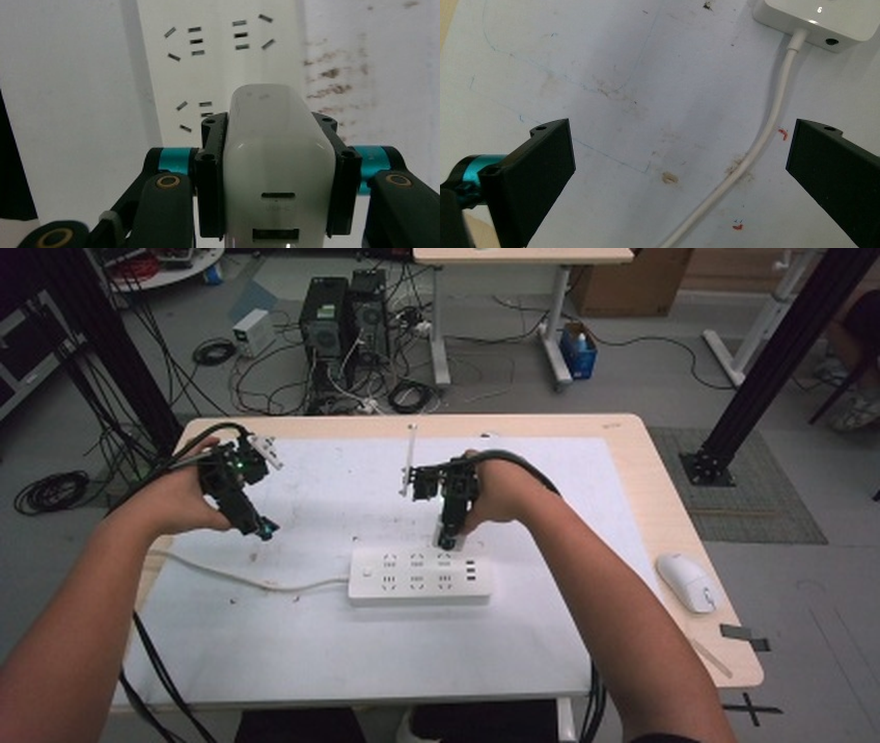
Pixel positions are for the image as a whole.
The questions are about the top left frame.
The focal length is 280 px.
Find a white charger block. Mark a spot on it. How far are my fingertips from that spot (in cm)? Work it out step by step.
Where the fingertips would meet: pixel (259, 135), depth ≈ 11.2 cm
White charger block: pixel (277, 177), depth ≈ 7.2 cm
Forward = object depth − fingertip depth = 7.2 − 11.2 = -4.0 cm
Right of the fingertips ≈ 0.2 cm
Down from the fingertips ≈ 0.9 cm
Distance = √(forward² + right² + down²) = √((-4.0)² + 0.2² + 0.9²) = 4.1 cm
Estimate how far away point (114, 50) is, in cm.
19.2
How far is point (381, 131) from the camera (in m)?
0.183
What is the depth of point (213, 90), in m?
0.161
